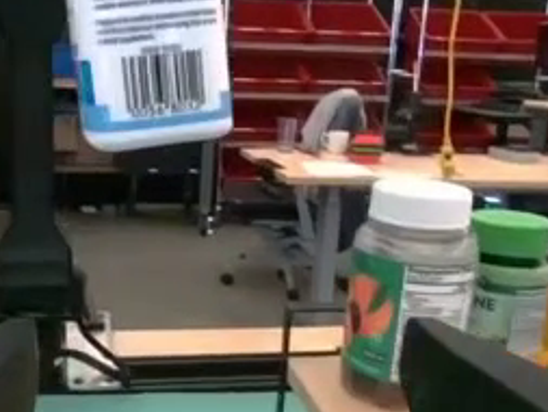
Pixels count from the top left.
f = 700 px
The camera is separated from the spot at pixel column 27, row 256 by 23.0 inches.
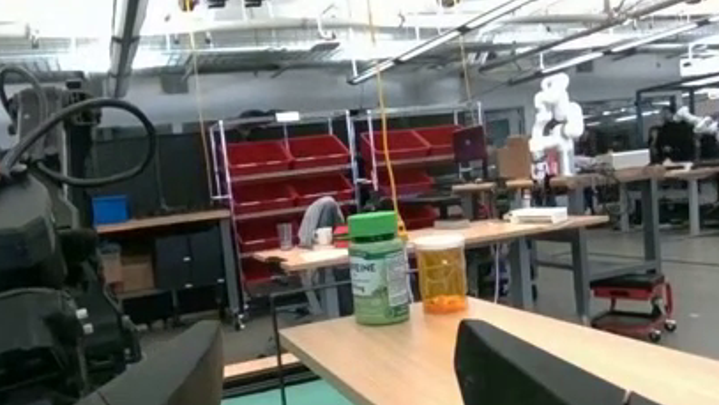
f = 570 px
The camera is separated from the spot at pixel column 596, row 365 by 14.1 inches.
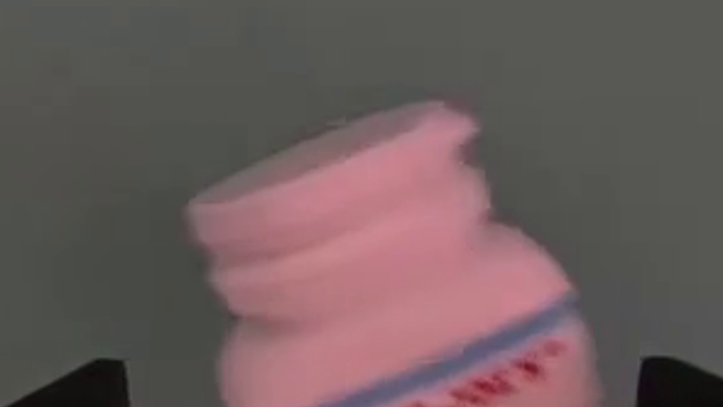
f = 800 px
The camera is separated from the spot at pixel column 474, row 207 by 4.0 inches.
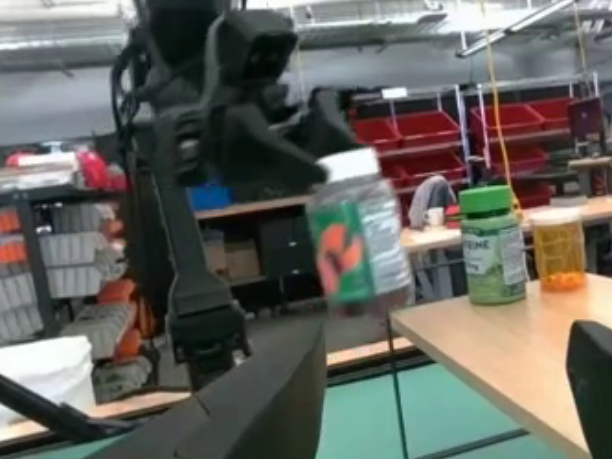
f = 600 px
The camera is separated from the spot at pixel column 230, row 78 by 18.6 inches.
